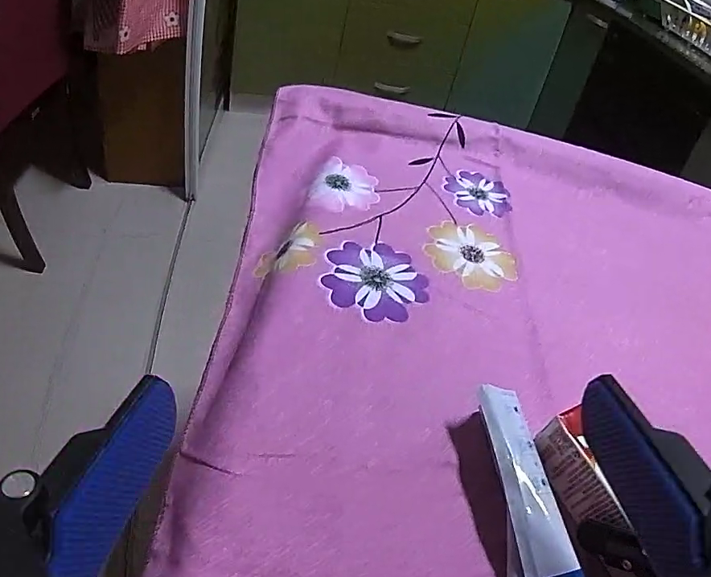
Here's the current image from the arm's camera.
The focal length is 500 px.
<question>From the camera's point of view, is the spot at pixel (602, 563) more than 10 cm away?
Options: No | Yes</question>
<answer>Yes</answer>
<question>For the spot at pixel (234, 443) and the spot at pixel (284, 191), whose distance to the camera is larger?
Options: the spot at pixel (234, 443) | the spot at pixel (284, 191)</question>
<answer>the spot at pixel (284, 191)</answer>
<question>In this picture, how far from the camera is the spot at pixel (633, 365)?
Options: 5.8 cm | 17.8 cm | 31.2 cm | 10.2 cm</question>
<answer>31.2 cm</answer>
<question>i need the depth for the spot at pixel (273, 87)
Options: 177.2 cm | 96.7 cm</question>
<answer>177.2 cm</answer>
